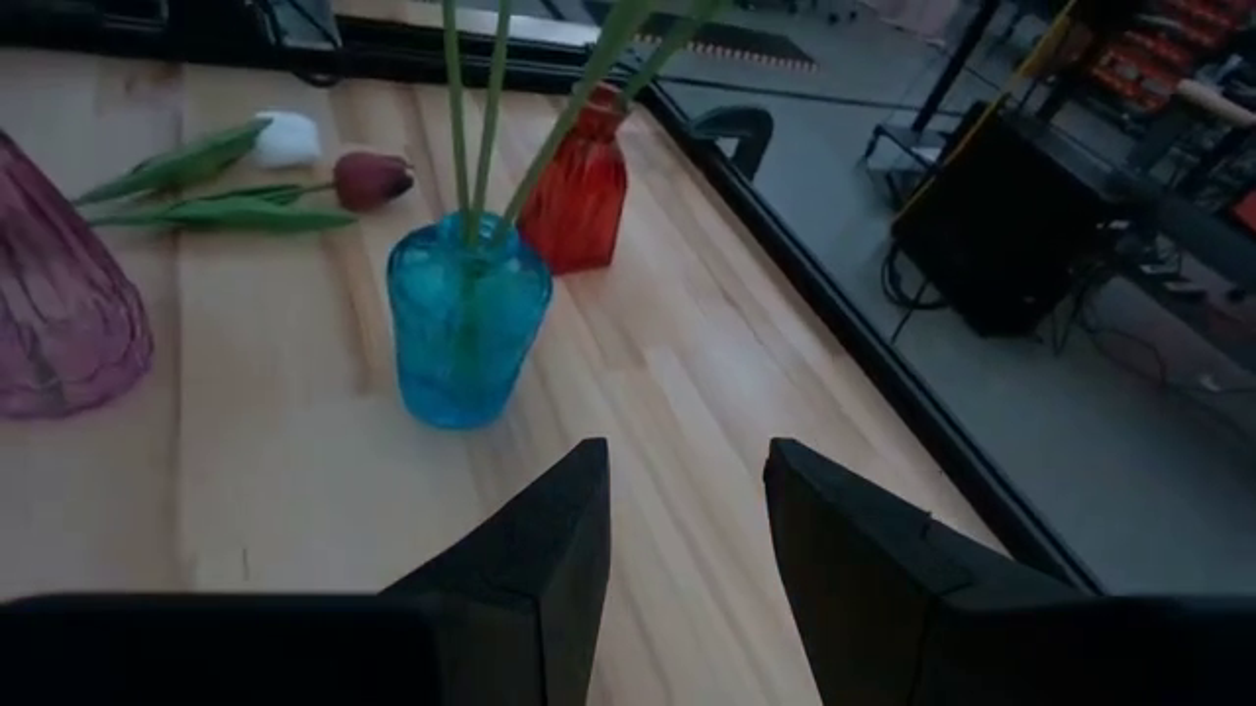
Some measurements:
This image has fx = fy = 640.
To give the long leaf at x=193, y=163 more sideways clearance from the red vase at x=570, y=218, which way should the long leaf be slid in the image, right or left?
Answer: left
To keep the red vase at x=570, y=218 from colliding with the long leaf, which sideways direction in the image should it not be moved, left or right?
Answer: left
Sorting the blue vase at x=468, y=287 and the long leaf by pixel row counted from the top, smallest first, which ends up first in the list: the long leaf or the blue vase at x=468, y=287?
Answer: the long leaf
If a loop walks image rows from top to bottom, which of the blue vase at x=468, y=287 or the long leaf does it hit last?
Answer: the blue vase
In the horizontal range covered by the blue vase at x=468, y=287 and the pink vase at x=75, y=340, is the blue vase at x=468, y=287 at the right or left end?
Answer: right
Would a gripper nudging the pink vase at x=75, y=340 straight to the image's closest side edge push it left or right?
Answer: left
